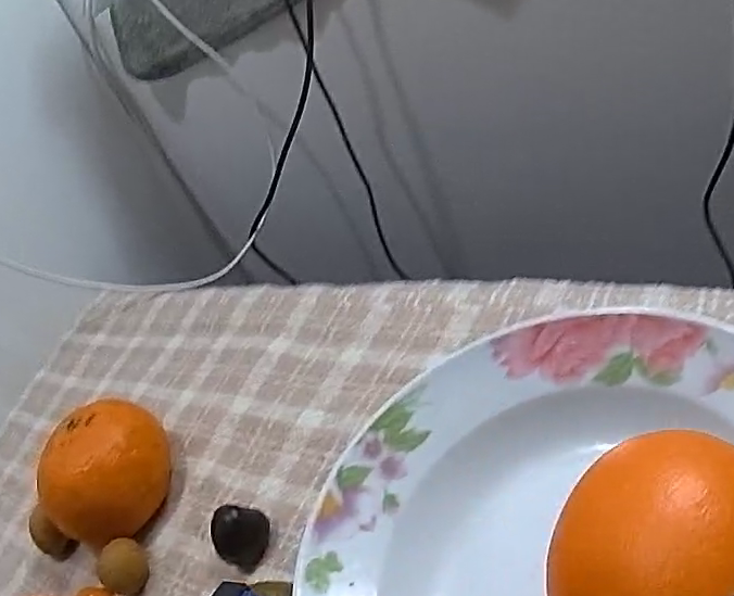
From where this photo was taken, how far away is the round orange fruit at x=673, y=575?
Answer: 11.8 cm
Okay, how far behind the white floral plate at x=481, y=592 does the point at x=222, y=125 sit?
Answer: 34.9 cm
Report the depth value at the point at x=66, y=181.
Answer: 53.2 cm
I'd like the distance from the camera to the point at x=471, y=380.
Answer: 23.9 cm
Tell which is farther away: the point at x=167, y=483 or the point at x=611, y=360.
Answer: the point at x=167, y=483
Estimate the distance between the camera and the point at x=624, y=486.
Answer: 14.2 cm
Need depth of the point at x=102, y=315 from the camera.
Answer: 49.9 cm
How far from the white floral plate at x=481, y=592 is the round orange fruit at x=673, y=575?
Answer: 9.4 cm
